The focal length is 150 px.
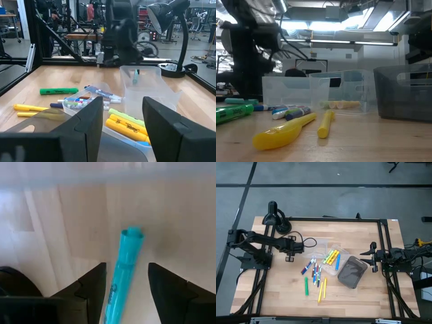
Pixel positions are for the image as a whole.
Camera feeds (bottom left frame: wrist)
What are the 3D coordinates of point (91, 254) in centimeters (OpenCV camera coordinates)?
(-1.7, 1.2, 14.9)

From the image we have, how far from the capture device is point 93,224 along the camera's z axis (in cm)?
13.5

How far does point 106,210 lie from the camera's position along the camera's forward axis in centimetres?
12.5

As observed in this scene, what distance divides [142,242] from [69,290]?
0.067 m

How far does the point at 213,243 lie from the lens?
99 mm

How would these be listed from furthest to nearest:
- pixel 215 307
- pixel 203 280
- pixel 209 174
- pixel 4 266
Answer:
pixel 4 266 → pixel 203 280 → pixel 209 174 → pixel 215 307

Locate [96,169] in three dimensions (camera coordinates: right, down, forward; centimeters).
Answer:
(-0.9, -5.8, 11.6)

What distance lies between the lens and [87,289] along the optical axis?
2.67 inches

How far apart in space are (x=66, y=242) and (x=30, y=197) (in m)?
0.060

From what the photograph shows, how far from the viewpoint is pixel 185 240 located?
0.106 meters

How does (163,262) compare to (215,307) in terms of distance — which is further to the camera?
(163,262)

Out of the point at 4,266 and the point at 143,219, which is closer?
the point at 143,219

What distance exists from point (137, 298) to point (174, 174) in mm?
113

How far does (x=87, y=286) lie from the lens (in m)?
0.070

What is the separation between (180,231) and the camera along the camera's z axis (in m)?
0.105

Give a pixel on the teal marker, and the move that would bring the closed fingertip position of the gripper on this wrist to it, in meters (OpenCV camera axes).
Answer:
(124, 272), offset (-0.002, 0.004, 0.009)

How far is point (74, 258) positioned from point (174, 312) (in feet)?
0.384

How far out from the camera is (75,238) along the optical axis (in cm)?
15.1
